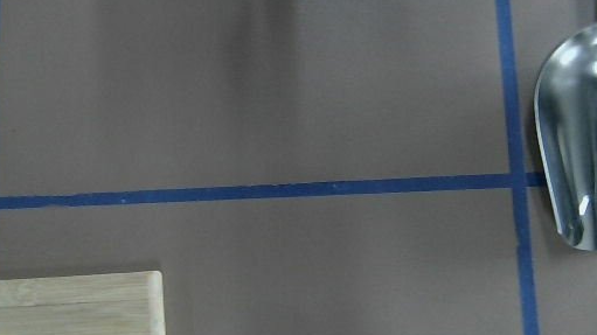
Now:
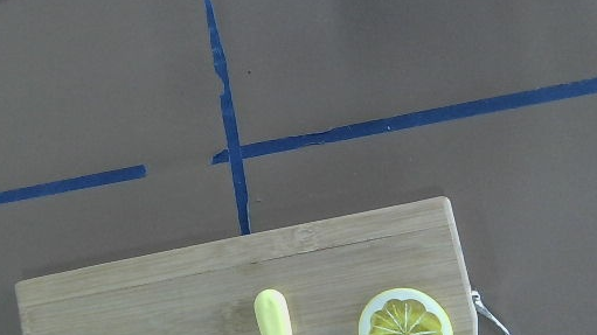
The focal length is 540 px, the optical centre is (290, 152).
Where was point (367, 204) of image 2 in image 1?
[94, 268]
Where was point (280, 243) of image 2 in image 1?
[5, 294]
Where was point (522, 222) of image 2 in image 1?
[220, 303]
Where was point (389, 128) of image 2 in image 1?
[124, 201]
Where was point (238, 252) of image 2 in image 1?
out of view
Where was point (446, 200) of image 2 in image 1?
[155, 274]
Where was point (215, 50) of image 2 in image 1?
out of view
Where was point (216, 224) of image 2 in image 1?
out of view
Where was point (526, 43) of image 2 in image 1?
[248, 143]
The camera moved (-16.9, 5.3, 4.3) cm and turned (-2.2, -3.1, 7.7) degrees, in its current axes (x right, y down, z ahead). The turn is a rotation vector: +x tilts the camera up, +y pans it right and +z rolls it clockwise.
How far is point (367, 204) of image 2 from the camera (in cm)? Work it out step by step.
In image 1: (94, 268)
Lens distortion: small
Without the rotation = (94, 268) rotated by (2.2, 3.1, -7.7) degrees = (143, 267)
Disparity in x = 143 - 367 = -224 px
Pixels from centre = 143 - 290 = -147 px
Depth = (focal length * move right - pixels from centre * move ahead) / disparity = (540 * (-16.9) - (-147) * 4.3) / (-224) = (-9126 - (-632.1)) / (-224) = -8493.9 / (-224) = 37.9 cm
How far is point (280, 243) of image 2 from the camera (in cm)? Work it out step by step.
In image 1: (5, 294)
Lens distortion: small
Without the rotation = (5, 294) rotated by (2.2, 3.1, -7.7) degrees = (63, 302)
Disparity in x = 63 - 280 = -217 px
Pixels from centre = 63 - 290 = -227 px
Depth = (focal length * move right - pixels from centre * move ahead) / disparity = (540 * (-16.9) - (-227) * 4.3) / (-217) = (-9126 - (-976.1)) / (-217) = -8149.9 / (-217) = 37.6 cm
